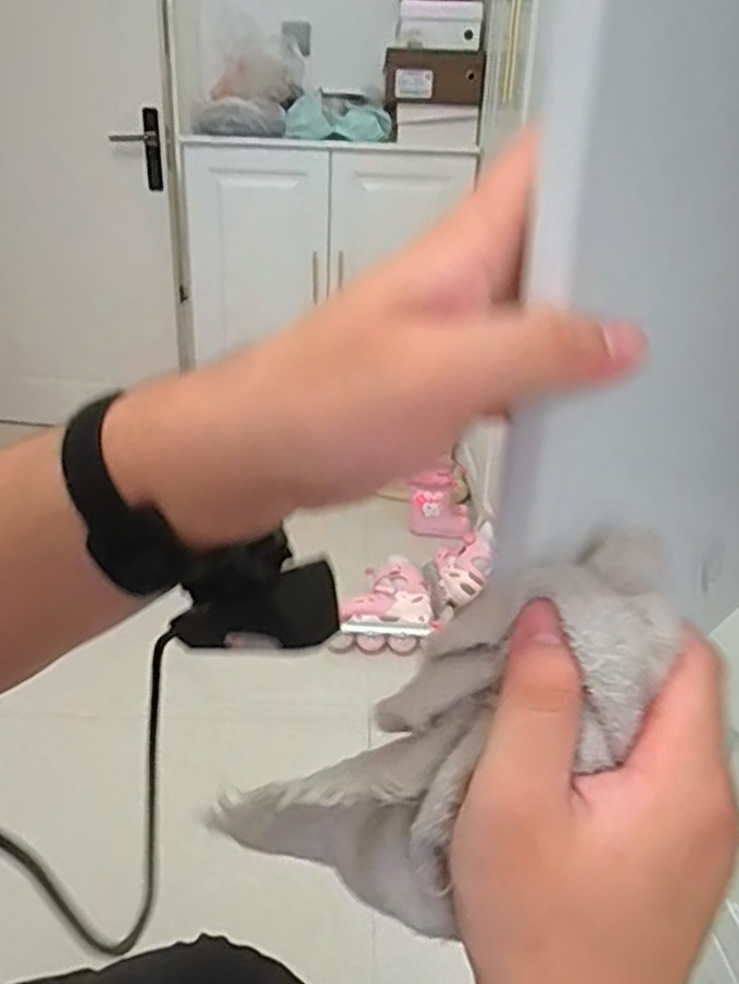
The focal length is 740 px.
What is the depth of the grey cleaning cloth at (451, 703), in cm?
25.3
